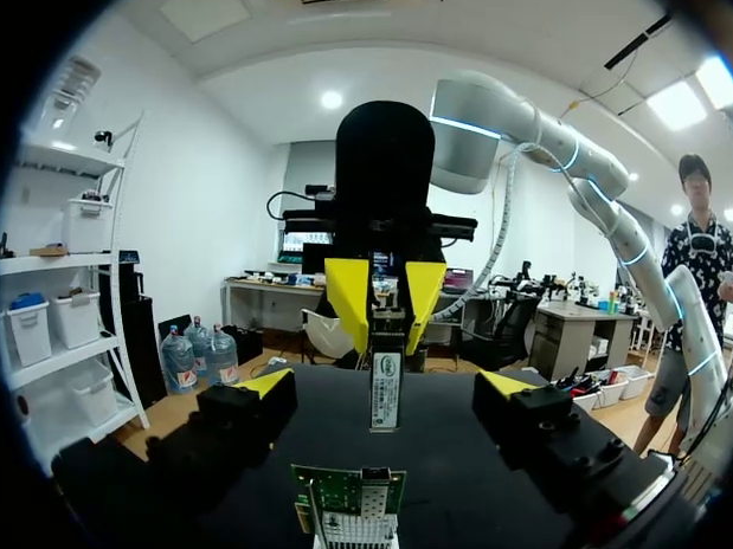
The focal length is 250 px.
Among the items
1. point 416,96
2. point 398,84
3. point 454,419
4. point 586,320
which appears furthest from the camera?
point 416,96

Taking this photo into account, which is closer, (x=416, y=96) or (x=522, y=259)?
(x=416, y=96)

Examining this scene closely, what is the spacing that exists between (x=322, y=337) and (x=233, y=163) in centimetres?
218.6

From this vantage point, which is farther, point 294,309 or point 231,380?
point 294,309

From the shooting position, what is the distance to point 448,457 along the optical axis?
26.5 centimetres

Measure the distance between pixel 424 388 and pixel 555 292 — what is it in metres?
1.93

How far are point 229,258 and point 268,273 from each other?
508 millimetres

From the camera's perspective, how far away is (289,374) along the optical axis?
4.03 inches

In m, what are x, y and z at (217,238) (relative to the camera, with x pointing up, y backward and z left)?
(0.393, -2.307, 1.599)

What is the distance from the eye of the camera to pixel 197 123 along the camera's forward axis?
5.291ft

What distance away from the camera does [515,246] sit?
8.909ft

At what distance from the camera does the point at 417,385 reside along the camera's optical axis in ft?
1.63

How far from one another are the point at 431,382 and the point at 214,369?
5.652ft

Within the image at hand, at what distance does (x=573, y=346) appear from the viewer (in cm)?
133.2

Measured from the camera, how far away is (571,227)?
2.50 m

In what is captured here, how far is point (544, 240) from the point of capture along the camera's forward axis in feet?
8.59

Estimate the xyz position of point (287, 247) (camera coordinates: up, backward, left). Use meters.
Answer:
(0.377, -3.379, 1.118)

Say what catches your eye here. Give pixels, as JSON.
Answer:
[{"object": "green network card", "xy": [349, 508]}, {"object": "optical module", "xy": [386, 389]}]
